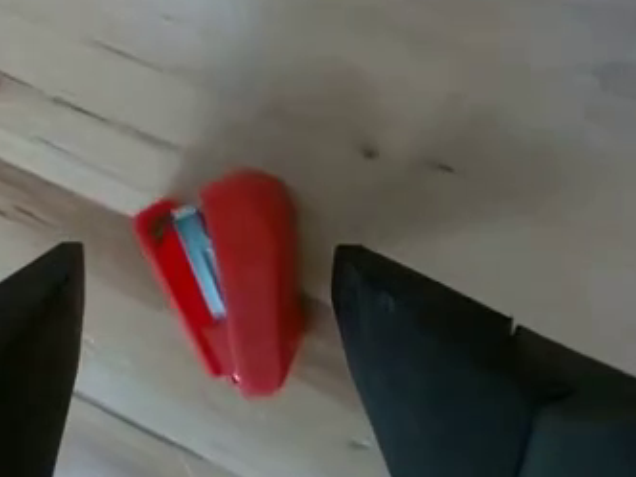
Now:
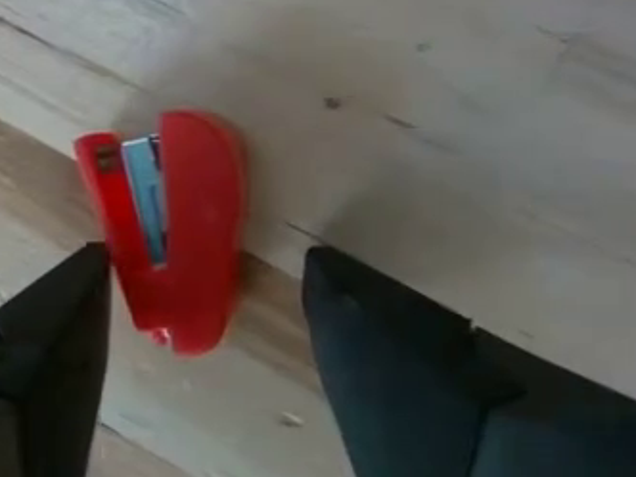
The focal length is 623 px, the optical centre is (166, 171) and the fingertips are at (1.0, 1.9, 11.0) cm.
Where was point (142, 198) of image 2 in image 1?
[200, 259]
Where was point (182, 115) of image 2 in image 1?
[230, 174]
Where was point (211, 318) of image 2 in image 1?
[274, 358]
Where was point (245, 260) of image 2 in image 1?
[305, 304]
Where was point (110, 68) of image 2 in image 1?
[160, 136]
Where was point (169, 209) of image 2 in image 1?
[219, 257]
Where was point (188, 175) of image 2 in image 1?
[237, 225]
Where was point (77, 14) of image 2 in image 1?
[127, 91]
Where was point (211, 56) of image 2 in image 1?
[252, 119]
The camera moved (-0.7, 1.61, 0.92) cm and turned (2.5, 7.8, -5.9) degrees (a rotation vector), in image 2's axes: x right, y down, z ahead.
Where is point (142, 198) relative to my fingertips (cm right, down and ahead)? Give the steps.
Match in image 1: (200, 259)
Lens distortion: small
With the camera's turn undone = (200, 259) rotated by (-2.5, -7.8, 5.9) degrees = (104, 286)
Shift in y = 286 − 198 = 88 px
Pixels from centre = 286 − 171 = 115 px
Depth = (focal length × move down − pixels from centre × move ahead) ÷ shift = (623 × 1.61 − 115 × 0.92) ÷ 88 = (1003.03 − 105.8) ÷ 88 = 897.23 ÷ 88 = 10.2 cm
Right of the camera = (x − centre x) × depth ÷ focal length = (142 − 166) × 10.2 ÷ 623 = -0.4 cm
Down from the camera = (y − centre y) × depth ÷ focal length = (198 − 171) × 10.2 ÷ 623 = 0.4 cm
Offset = (right, down, depth) − fingertips = (-0.4, 0.4, 10.2) − (1.0, 1.9, 11.0) = (-1.4, -1.5, -0.8) cm
Is that point where the fingertips would close? maybe
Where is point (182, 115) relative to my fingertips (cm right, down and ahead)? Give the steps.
Match in image 1: (230, 174)
Lens distortion: small
With the camera's turn undone = (230, 174) rotated by (-2.5, -7.8, 5.9) degrees = (143, 203)
Shift in y = 203 − 115 = 88 px
Pixels from centre = 203 − 171 = 32 px
Depth = (focal length × move down − pixels from centre × move ahead) ÷ shift = (623 × 1.61 − 32 × 0.92) ÷ 88 = (1003.03 − 29.44) ÷ 88 = 973.59 ÷ 88 = 11.1 cm
Right of the camera = (x − centre x) × depth ÷ focal length = (182 − 166) × 11.1 ÷ 623 = 0.3 cm
Down from the camera = (y − centre y) × depth ÷ focal length = (115 − 171) × 11.1 ÷ 623 = -1.0 cm
Offset = (right, down, depth) − fingertips = (0.3, -1.0, 11.1) − (1.0, 1.9, 11.0) = (-0.7, -2.9, 0.1) cm
Is that point where the fingertips would close? no
